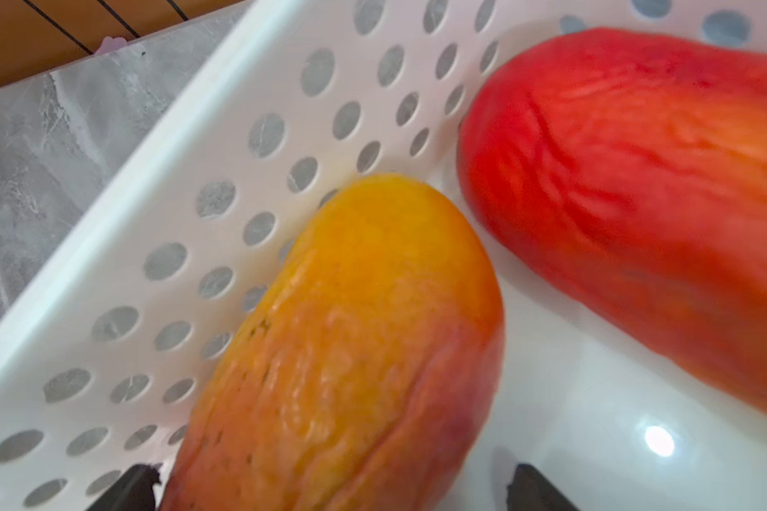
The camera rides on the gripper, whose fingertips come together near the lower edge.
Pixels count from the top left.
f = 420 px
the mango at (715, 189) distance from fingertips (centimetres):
9.0
